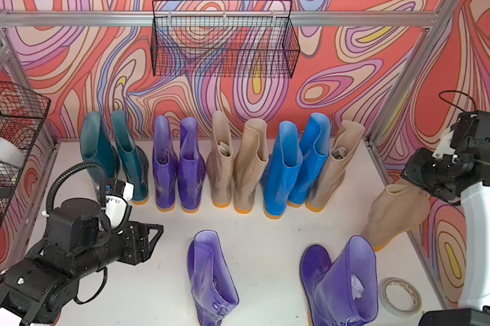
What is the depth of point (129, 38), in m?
0.976
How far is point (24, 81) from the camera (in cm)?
103.7
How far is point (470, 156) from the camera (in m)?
0.493
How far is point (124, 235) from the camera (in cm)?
57.5
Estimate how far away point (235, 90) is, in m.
1.120
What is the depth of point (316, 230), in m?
0.998
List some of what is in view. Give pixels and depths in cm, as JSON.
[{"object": "purple boot", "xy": [217, 293], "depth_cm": 60.6}]
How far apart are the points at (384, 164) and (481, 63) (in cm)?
48.0
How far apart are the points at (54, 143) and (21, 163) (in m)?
0.537
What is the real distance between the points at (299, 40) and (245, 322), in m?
0.798
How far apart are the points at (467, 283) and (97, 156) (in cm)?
73.8
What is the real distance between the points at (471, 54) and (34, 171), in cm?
131.1
